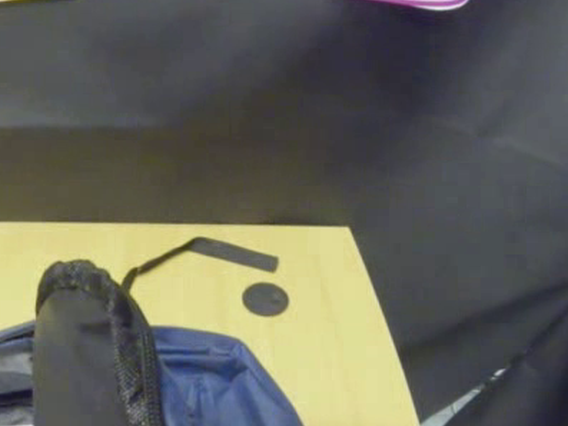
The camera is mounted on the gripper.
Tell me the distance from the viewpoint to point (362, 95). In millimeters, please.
Roughly 512 mm.
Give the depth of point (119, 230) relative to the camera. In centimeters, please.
Roughly 62 cm from the viewpoint.
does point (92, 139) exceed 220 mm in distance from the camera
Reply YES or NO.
YES
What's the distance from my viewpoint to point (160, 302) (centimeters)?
52 cm or so.
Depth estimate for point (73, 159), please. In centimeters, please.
Close to 53 cm.
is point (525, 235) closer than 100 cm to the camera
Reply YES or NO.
YES
